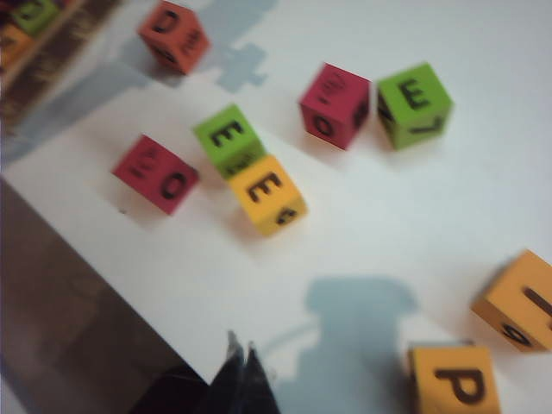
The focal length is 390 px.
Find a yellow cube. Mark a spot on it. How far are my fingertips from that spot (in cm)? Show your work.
Where the fingertips would meet: pixel (244, 358), depth ~ 9.6 cm
Yellow cube: pixel (265, 190), depth ~ 34.9 cm
Forward = object depth - fingertip depth = 34.9 - 9.6 = 25.3 cm
Right of the fingertips ~ -0.5 cm
Down from the fingertips ~ -5.1 cm
Total distance = sqrt(forward**2 + right**2 + down**2) = sqrt(25.3**2 + (-0.5)**2 + (-5.1)**2) = 25.8 cm
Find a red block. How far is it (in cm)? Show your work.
Location: (150, 168)
Edge pixels: (128, 152), (186, 195)
Span in pixels = sqrt((186 - 128)**2 + (195 - 152)**2) = 72 px
Real span ~ 7.0 cm
Depth = focal length * real span / span in pixels = 390 * 7.0 / 72 = 37.9 cm
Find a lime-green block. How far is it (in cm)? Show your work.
Location: (227, 137)
Edge pixels: (208, 154), (251, 128)
Span in pixels = sqrt((251 - 208)**2 + (154 - 128)**2) = 50 px
Real span ~ 4.8 cm
Depth = focal length * real span / span in pixels = 390 * 4.8 / 50 = 37.4 cm
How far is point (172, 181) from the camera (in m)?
0.388
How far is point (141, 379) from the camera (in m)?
1.106
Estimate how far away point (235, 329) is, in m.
0.360
